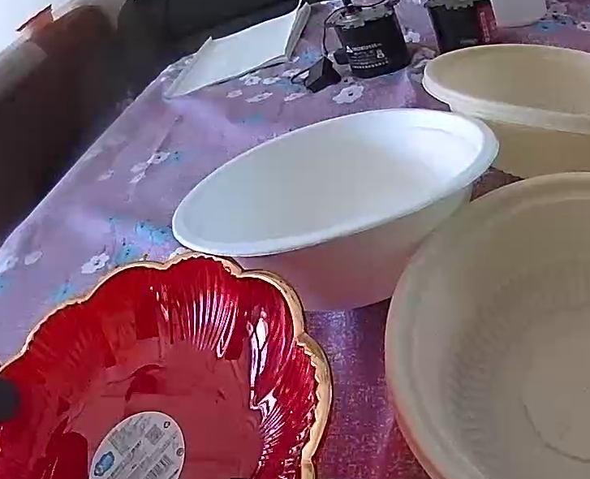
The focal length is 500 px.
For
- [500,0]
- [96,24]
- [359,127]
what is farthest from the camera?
[96,24]

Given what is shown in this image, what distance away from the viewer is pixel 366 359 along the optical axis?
0.209 metres

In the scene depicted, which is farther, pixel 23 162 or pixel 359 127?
pixel 23 162

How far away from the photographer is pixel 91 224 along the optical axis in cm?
42.3

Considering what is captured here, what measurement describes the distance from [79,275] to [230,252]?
23.8cm

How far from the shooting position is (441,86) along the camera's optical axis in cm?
25.5

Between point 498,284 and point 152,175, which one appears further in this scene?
point 152,175

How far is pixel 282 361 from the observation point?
0.477 feet

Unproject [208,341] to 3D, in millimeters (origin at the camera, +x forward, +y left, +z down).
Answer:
(181, 32, 37)

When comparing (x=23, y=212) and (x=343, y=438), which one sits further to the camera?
(x=23, y=212)

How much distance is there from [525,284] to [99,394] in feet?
0.587

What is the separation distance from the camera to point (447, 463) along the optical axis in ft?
0.386

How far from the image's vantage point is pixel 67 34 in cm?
158.5

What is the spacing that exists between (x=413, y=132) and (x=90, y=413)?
20.7 cm

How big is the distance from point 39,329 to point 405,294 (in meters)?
0.150

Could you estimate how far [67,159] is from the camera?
1.487m

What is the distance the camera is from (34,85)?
1429 mm

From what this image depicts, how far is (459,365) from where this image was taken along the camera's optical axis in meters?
0.164

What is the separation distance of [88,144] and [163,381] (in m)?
1.490

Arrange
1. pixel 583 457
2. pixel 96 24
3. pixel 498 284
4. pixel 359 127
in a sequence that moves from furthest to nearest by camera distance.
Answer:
pixel 96 24, pixel 359 127, pixel 498 284, pixel 583 457

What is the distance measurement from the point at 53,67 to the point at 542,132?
66.85 inches

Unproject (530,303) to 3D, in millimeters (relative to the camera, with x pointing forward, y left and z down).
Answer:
(183, -94, 21)

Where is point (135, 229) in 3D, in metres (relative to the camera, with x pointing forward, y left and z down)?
(0.379, 0.123, -0.011)
